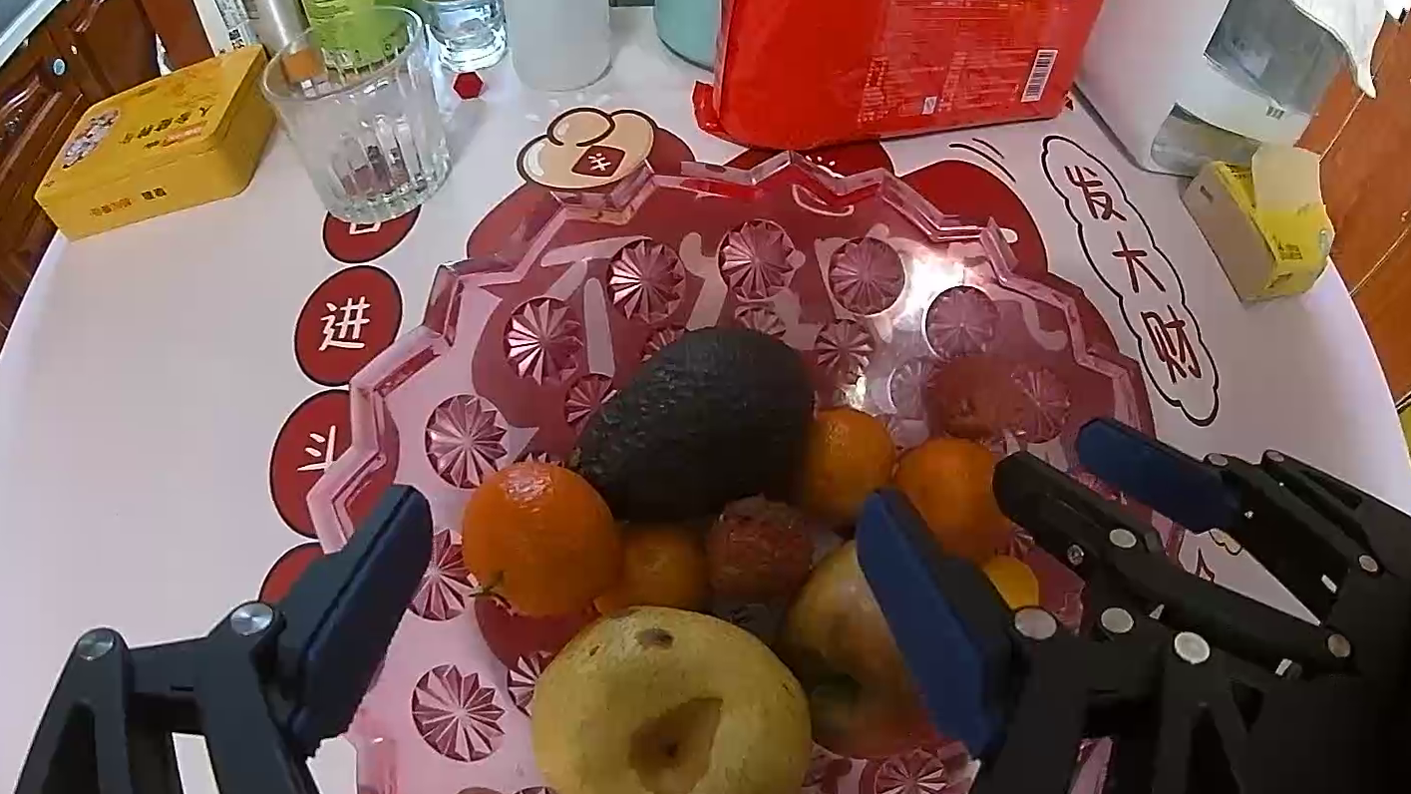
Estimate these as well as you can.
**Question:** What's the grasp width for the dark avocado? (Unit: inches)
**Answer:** 2.1 inches wide.

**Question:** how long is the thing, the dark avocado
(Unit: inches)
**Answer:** That's around 3.0 inches.

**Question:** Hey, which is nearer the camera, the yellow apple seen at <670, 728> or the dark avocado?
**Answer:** The yellow apple is nearer.

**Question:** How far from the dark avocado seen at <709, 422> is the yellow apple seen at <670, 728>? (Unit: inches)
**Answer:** ~3.4 inches

